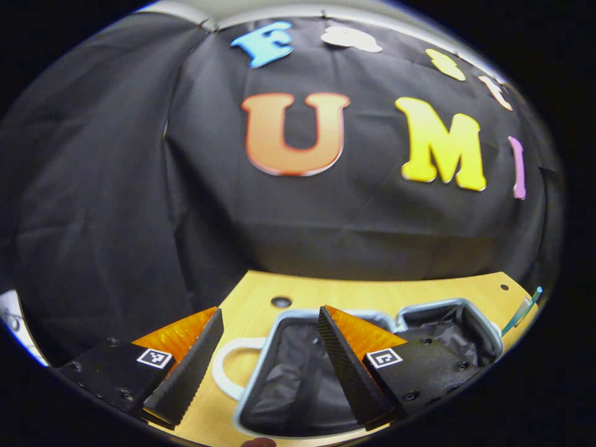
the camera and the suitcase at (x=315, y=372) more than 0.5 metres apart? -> No.
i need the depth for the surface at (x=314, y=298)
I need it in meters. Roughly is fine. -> About 0.47 metres.
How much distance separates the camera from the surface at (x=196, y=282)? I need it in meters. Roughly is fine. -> About 0.58 metres.
